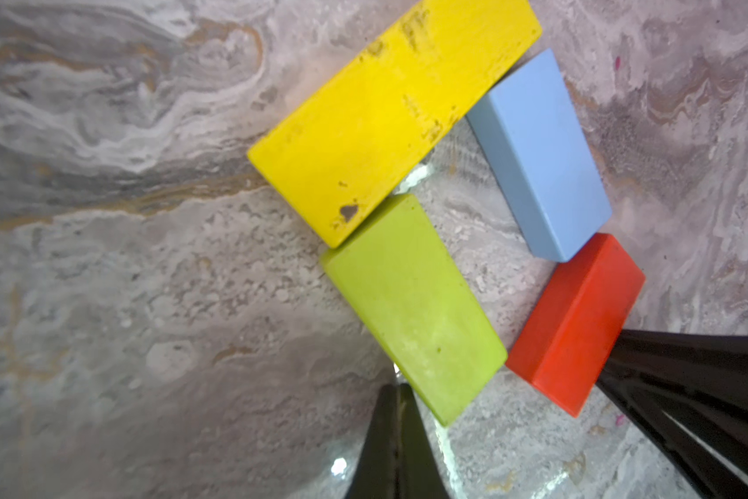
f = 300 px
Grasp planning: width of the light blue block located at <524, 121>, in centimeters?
3.2 centimeters.

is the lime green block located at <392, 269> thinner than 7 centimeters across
Yes.

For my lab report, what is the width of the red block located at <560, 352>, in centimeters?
3.2 centimeters.

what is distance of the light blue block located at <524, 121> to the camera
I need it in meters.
0.091 meters.

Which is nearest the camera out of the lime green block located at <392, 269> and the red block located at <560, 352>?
The lime green block.

